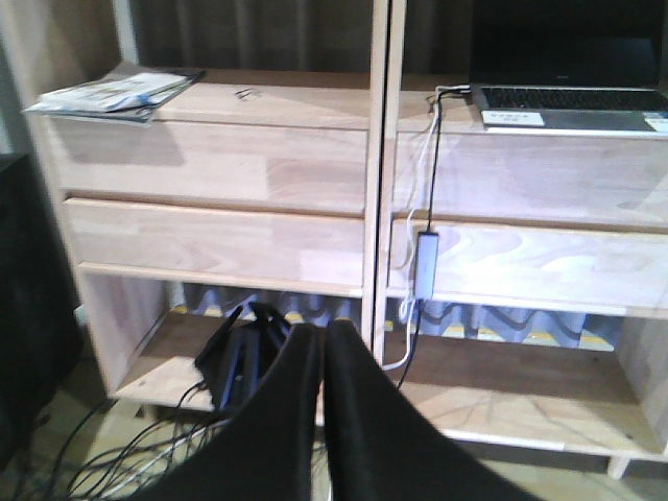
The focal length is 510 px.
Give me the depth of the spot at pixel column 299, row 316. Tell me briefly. Roughly 129.0 centimeters.
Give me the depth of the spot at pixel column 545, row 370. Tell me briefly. Roughly 123.4 centimeters.
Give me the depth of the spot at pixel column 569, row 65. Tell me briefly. Roughly 87.8 centimeters.
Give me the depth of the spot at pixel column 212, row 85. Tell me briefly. Roughly 96.5 centimeters.
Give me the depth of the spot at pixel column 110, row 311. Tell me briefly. Roughly 113.2 centimeters.
